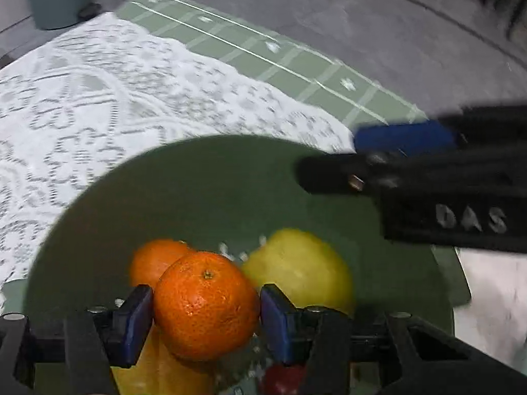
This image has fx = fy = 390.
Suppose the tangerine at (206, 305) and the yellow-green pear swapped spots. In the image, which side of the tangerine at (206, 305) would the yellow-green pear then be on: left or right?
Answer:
Left.
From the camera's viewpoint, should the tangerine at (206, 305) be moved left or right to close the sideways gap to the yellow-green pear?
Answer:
Right.
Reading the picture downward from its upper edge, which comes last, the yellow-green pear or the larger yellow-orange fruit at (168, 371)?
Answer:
The larger yellow-orange fruit.
